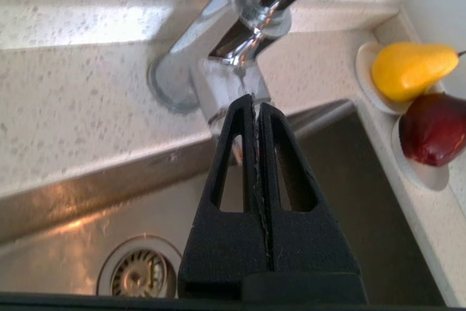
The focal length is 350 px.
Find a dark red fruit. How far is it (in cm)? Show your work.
Pixel: (437, 125)
Edges: (425, 163), (446, 94)
Apparent size = sqrt((446 - 425)^2 + (163 - 94)^2) = 72 px
Real size: about 8.5 cm
Distance from the camera = focal length * real size / apparent size = 350 * 8.5 / 72 = 41.3 cm
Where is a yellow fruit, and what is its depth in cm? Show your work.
Pixel: (411, 64)
Edges: (396, 43), (430, 86)
Apparent size = sqrt((430 - 396)^2 + (86 - 43)^2) = 55 px
Real size: about 6.8 cm
Distance from the camera = focal length * real size / apparent size = 350 * 6.8 / 55 = 43.3 cm
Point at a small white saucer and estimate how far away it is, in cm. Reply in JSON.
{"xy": [430, 176], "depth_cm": 42.4}
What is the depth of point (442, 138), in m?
0.39
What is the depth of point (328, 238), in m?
0.08
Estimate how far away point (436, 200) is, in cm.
43.8
